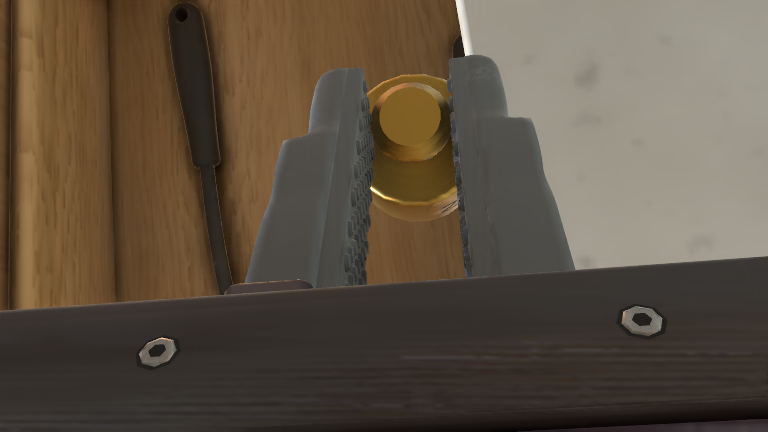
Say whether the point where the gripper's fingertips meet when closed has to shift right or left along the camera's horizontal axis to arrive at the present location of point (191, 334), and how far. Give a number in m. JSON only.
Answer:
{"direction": "left", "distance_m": 0.027}

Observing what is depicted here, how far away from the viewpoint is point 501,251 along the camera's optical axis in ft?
0.33

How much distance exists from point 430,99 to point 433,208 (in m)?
0.03

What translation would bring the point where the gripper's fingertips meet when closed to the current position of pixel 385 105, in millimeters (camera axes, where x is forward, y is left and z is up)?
(-5, 6, -2)

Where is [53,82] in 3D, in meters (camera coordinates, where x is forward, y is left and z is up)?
(0.411, 0.194, 0.078)

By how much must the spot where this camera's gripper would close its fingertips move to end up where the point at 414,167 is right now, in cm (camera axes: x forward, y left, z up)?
(0.7, -0.1, -1.5)

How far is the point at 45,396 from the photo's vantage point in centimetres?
7.2

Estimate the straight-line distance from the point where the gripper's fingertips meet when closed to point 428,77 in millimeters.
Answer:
15

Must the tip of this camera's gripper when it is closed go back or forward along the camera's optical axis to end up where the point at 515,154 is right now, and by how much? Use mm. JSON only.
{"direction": "back", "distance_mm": 42}

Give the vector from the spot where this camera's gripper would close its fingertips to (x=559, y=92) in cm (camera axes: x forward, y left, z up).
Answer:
(11.4, -6.3, 2.2)

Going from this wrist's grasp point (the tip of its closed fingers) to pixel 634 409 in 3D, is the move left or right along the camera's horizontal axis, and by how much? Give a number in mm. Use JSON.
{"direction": "right", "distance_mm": 16}

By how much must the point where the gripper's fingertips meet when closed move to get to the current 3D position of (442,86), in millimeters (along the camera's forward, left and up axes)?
(11, -8, 5)

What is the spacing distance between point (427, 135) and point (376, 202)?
0.03 metres

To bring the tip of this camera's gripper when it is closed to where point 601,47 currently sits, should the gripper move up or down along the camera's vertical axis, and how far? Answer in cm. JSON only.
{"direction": "up", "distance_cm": 4.1}

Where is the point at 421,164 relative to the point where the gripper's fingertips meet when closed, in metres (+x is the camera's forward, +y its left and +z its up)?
(0.007, -0.003, -0.014)

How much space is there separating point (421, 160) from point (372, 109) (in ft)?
0.08

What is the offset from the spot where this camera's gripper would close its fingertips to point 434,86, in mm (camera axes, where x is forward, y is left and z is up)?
(11, -7, 5)

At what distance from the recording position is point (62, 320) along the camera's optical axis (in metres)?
0.08

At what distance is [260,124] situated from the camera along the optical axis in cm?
46.8

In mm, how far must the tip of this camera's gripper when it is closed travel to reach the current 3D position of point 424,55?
318
